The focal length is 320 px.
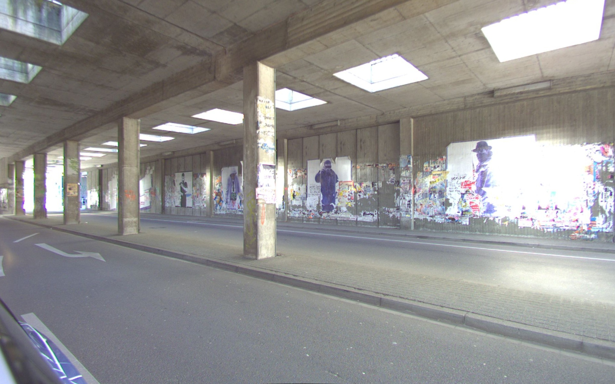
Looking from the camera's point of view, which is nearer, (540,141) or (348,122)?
(540,141)

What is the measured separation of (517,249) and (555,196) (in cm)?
267

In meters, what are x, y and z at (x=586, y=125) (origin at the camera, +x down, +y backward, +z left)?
(-1.90, -9.59, -8.50)

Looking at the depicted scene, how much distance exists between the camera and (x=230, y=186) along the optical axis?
20930 millimetres

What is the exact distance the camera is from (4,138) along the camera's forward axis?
59.7 ft

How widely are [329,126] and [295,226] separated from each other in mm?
5027

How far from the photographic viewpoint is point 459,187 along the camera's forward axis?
11.9 meters

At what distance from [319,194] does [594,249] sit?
1041 cm

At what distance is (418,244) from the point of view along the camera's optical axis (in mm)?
9734

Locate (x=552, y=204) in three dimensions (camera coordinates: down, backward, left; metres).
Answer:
(0.40, -10.11, -7.90)

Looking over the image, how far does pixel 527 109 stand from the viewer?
10.5m

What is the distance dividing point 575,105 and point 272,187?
9.75m

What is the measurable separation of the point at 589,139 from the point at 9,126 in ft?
76.5

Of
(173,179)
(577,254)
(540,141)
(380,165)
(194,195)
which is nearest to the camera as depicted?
(577,254)

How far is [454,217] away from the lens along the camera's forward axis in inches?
472

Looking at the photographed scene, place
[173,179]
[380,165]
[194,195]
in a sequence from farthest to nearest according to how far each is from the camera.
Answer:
[173,179]
[194,195]
[380,165]

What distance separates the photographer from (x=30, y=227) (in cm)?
1669

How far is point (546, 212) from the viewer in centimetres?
1020

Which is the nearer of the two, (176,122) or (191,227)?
(176,122)

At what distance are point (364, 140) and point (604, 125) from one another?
7943mm

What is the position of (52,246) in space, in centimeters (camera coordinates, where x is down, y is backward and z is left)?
(165, -974, 763)

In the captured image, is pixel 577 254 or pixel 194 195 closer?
pixel 577 254

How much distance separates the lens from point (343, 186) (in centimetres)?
1523
